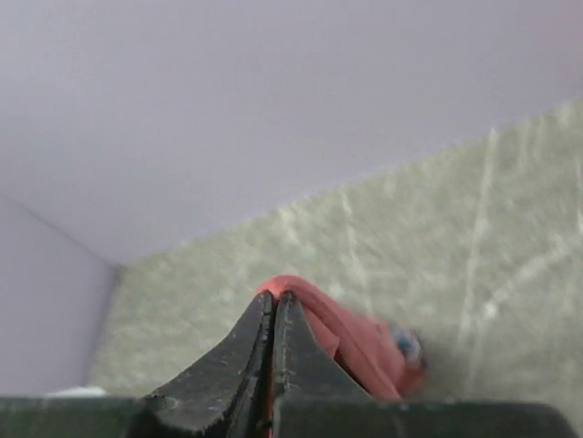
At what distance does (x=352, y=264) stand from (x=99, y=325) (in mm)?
613

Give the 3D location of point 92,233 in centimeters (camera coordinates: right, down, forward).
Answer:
(-40.3, 3.0, 106.0)

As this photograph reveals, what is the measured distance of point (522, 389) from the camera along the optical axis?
0.520 m

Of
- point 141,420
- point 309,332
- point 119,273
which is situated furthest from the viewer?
point 119,273

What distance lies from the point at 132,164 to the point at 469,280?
566 millimetres

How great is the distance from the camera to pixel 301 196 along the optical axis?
2.936 feet

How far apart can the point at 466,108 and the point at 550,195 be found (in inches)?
6.59

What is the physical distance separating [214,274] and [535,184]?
53.2 centimetres

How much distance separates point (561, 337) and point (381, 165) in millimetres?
381

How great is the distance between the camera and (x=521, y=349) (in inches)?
21.37

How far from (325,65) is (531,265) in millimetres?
353

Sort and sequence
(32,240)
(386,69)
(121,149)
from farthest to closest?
(32,240) → (121,149) → (386,69)

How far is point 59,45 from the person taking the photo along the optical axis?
0.702 meters

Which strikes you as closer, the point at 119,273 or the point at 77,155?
the point at 77,155

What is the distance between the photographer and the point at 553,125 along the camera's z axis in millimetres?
677

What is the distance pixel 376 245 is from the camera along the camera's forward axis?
739mm

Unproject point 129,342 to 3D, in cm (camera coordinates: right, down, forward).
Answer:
(-29.8, 22.8, 95.4)

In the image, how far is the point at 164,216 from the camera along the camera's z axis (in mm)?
985

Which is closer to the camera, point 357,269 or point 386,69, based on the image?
point 386,69

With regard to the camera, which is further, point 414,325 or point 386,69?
point 386,69

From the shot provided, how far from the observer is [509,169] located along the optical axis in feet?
2.227

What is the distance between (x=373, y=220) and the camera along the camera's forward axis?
2.523 feet

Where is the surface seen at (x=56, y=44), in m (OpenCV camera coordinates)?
(-0.311, -0.231, 0.700)
